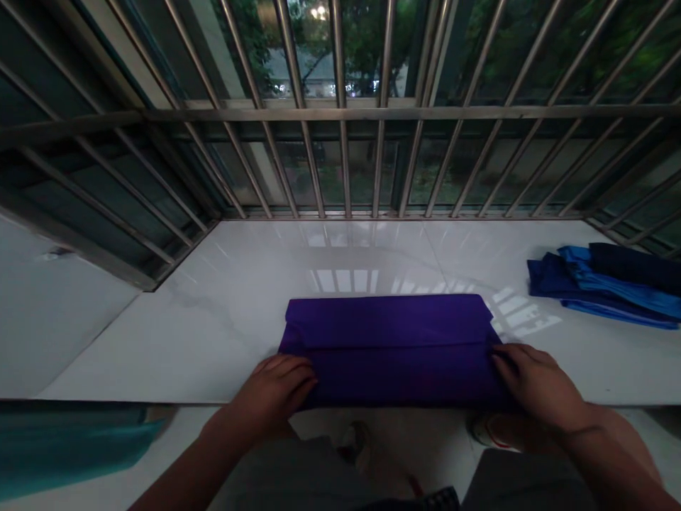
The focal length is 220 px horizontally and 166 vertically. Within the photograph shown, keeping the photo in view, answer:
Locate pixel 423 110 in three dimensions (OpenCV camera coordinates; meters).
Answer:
(0.199, -0.463, 0.495)

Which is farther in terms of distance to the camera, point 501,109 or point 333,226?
point 333,226

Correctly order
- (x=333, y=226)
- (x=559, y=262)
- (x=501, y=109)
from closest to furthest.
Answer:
(x=501, y=109) < (x=559, y=262) < (x=333, y=226)

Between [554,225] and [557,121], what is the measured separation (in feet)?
1.630

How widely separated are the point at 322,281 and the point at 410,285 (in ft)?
1.804

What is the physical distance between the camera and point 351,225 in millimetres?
892

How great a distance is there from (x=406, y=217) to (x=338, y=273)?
0.633 m

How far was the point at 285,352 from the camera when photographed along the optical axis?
48.0 cm

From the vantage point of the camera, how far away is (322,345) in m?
0.466

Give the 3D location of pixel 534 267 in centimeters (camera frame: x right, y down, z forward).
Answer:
(56.1, 4.7, 59.3)

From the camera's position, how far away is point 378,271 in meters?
1.271

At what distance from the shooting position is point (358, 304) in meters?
0.516

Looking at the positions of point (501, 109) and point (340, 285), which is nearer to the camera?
point (501, 109)

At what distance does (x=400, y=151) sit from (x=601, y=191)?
2.547 ft

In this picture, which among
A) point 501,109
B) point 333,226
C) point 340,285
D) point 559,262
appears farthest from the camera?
point 340,285

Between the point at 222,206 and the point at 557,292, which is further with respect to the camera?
the point at 222,206

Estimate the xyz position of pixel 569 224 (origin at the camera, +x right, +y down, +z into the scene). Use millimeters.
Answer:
(889, -161, 773)

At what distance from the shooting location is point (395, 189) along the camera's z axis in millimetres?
802

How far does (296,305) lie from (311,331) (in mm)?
90

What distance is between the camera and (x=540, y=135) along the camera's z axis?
1.773ft

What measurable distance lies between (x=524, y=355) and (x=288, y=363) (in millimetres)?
410

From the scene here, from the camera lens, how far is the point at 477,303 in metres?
0.500

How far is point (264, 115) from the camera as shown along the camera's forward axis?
21.22 inches
